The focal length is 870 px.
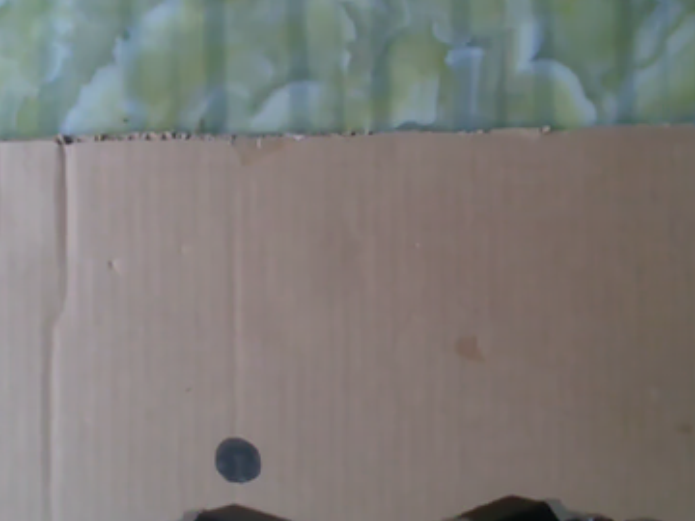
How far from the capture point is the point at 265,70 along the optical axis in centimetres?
41.2

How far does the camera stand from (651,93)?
15.64 inches

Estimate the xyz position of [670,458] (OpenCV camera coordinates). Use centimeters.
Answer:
(14.9, 9.1, 39.5)

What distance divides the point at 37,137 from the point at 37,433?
0.140 m

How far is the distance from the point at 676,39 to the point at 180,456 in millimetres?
302

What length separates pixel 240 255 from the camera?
0.413 meters

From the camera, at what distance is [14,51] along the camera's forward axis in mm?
421

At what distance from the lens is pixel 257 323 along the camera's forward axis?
0.413 m

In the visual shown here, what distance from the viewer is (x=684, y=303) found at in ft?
1.291

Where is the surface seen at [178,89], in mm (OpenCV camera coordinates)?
(-79, -80, 415)

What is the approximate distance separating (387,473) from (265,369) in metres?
0.075

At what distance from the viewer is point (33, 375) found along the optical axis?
42.4 cm

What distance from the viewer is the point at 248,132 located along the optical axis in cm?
41.3

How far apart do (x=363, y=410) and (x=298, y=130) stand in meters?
0.135

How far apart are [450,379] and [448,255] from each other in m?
0.058

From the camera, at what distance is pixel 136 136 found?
0.416 m

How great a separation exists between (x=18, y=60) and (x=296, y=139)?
5.38 inches

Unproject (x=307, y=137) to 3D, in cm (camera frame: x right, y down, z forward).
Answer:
(-1.8, -5.7, 40.8)

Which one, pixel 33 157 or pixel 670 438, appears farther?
pixel 33 157

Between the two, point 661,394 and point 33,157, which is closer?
point 661,394
